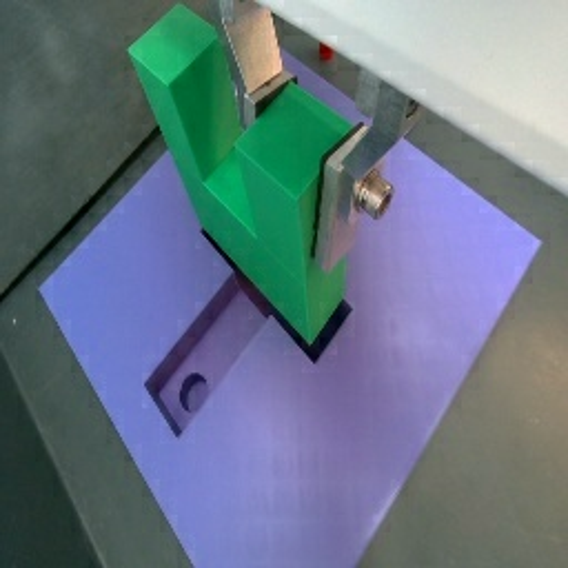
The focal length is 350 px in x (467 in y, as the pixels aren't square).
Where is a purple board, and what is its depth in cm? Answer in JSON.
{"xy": [291, 460], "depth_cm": 18.1}
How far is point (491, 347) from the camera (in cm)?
23.9
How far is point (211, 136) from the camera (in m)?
0.170
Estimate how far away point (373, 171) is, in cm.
10.9
